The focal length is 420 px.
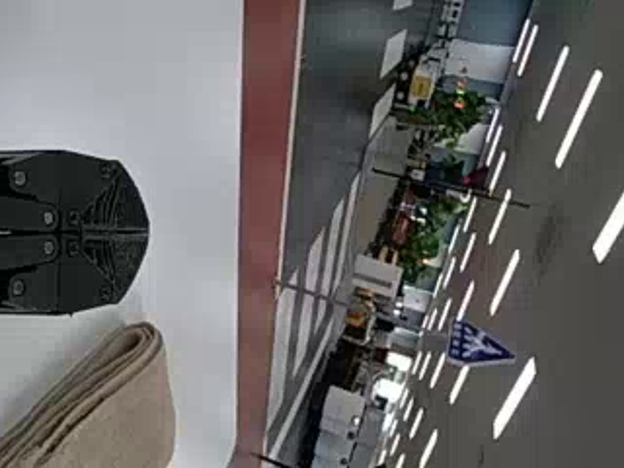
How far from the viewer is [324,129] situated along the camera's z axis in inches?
166.28

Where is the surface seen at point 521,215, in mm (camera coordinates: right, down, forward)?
(3506, -312, 7266)

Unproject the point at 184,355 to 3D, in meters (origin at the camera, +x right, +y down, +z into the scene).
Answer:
(-0.177, 0.168, 0.573)

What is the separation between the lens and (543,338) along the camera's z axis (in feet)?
15.828

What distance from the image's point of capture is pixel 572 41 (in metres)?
7.134

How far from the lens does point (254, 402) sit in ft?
14.317

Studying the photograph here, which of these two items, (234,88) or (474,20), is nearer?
(234,88)

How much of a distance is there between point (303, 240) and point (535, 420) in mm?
3000

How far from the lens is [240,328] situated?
334.9 cm

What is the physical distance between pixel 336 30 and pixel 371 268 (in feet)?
16.845

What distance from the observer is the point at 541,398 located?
4.417m

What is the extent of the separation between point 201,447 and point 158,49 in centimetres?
65.7

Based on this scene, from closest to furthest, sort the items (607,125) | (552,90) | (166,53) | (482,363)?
(166,53) → (482,363) → (607,125) → (552,90)

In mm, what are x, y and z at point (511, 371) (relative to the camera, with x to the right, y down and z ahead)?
(2535, 1753, 5501)

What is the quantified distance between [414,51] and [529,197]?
441.7 cm

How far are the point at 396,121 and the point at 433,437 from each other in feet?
20.549

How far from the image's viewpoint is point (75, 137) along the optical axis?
0.316 m

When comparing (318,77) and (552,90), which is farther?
(552,90)

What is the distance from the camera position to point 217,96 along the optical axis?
1.567 feet

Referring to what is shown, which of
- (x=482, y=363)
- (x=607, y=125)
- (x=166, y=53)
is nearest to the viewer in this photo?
(x=166, y=53)

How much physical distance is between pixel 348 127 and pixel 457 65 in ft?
36.766

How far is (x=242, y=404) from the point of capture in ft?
13.042

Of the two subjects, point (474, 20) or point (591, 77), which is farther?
point (474, 20)
